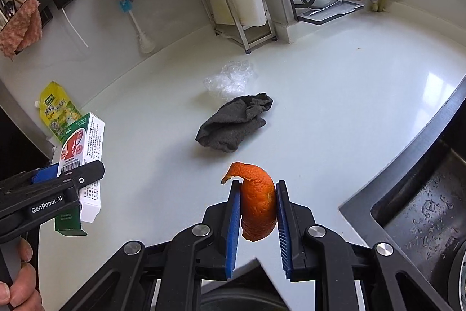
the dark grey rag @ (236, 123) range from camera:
29.0 cm
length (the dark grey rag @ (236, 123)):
11.3 cm
